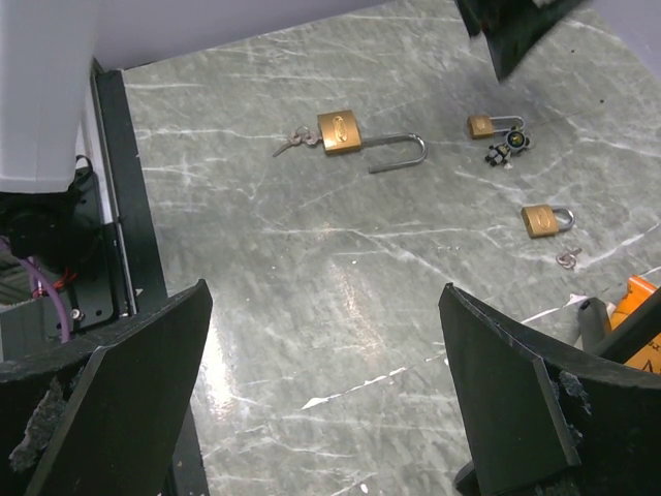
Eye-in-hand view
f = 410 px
how far away is the small padlock at (540, 221) from the camera in this shot
[millimetres] Number only. Answer: 464
The small padlock at (540, 221) — how wide is it in reality (millimetres)? Number only. Answer: 36
